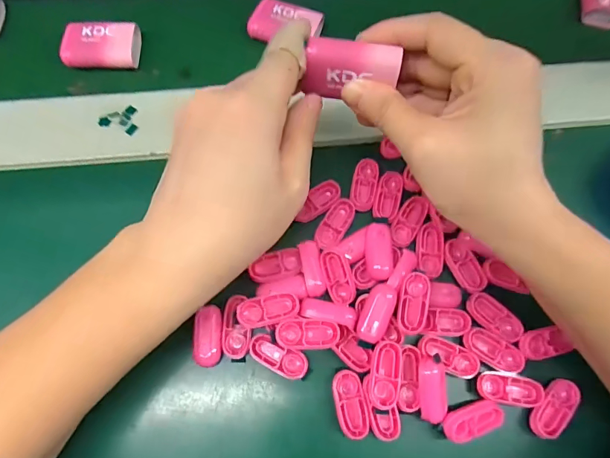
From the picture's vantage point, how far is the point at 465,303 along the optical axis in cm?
24.8

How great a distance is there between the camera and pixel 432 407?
0.723 ft

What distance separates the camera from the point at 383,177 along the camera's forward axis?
26.9 centimetres

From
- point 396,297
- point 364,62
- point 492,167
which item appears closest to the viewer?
point 492,167

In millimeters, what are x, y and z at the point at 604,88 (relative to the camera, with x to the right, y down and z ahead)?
(223, -105, 312)

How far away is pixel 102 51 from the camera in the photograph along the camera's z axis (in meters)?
0.293

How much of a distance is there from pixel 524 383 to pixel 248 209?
0.182m

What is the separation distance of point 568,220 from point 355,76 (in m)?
0.121

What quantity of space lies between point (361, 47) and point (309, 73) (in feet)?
0.092

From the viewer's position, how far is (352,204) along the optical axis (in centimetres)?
26.0

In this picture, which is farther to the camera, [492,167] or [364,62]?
[364,62]

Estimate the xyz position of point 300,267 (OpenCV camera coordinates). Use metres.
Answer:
(-0.002, 0.022, 0.244)

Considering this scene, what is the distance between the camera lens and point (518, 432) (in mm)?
233

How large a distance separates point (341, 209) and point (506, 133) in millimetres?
109

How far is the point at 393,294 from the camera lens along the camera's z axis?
23.3 centimetres

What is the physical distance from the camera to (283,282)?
243 millimetres

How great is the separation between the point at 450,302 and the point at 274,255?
105 mm

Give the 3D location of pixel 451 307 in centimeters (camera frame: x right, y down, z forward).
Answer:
(8.4, 4.5, 24.0)

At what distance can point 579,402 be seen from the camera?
0.743ft

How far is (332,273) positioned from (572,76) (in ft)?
0.806

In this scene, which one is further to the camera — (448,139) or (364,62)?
(364,62)

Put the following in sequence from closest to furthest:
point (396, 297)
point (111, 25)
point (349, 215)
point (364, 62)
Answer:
point (364, 62), point (396, 297), point (349, 215), point (111, 25)

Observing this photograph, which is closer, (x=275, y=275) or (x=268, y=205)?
(x=268, y=205)
